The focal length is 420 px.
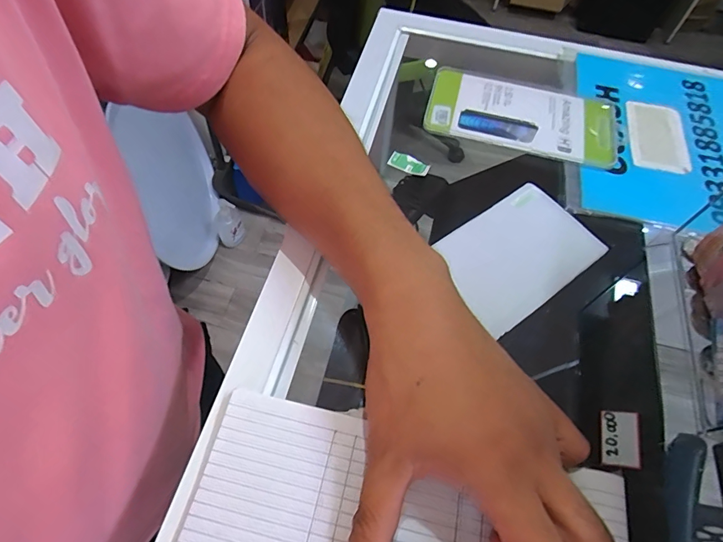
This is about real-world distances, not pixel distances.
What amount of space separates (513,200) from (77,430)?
0.326 meters

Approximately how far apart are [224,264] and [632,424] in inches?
53.84

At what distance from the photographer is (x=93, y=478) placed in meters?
0.237

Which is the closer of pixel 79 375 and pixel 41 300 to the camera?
pixel 41 300

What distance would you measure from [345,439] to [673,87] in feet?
1.535

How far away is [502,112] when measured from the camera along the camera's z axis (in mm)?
385

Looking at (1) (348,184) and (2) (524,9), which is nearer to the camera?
(1) (348,184)

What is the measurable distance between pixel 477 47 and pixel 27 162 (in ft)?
1.402

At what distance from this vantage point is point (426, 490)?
22.3cm

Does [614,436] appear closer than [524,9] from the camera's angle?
Yes

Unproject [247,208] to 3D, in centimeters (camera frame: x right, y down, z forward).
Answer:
(-43.1, -23.5, 156.9)

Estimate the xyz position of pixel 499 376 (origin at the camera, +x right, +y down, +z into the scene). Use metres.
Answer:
(0.069, 0.053, 0.210)

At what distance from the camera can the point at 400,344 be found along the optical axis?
207 millimetres

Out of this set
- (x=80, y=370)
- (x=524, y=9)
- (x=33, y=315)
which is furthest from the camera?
(x=524, y=9)

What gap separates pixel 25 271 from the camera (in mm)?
165

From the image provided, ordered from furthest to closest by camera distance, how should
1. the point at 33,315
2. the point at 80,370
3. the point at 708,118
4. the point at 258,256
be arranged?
the point at 258,256, the point at 708,118, the point at 80,370, the point at 33,315

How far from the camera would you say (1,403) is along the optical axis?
0.171 meters

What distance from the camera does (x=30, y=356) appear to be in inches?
6.99

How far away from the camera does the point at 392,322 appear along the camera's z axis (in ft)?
0.692

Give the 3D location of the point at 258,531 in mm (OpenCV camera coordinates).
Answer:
(-52, 131, 210)

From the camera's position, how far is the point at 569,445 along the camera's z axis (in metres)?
0.216

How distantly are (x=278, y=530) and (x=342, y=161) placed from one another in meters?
0.209

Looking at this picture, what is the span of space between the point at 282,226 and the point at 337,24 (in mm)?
697
